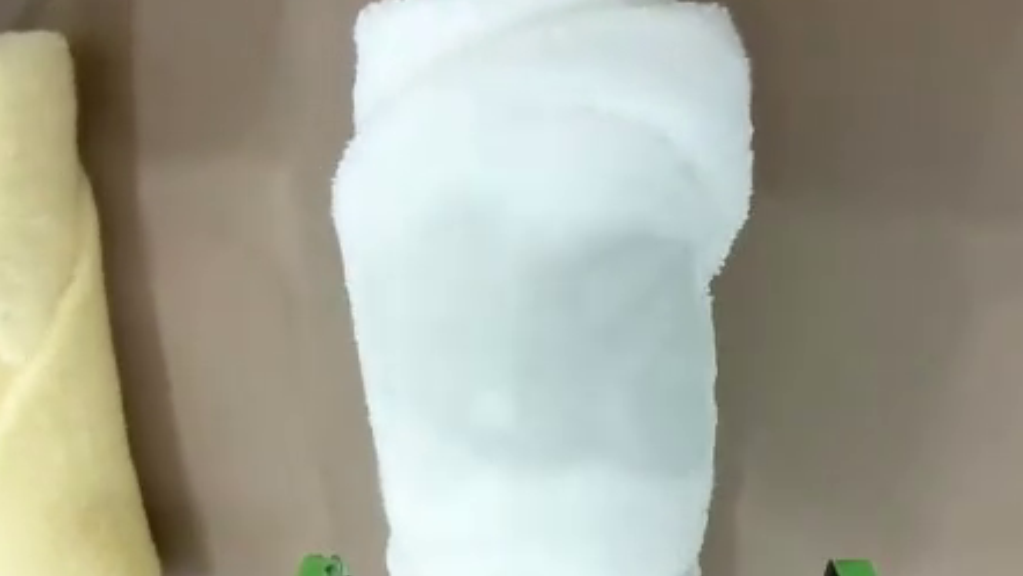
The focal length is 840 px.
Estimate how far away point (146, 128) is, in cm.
22.0
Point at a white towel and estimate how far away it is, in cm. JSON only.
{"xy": [542, 183], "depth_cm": 13.9}
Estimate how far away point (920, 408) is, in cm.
22.4
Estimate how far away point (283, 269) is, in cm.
23.3
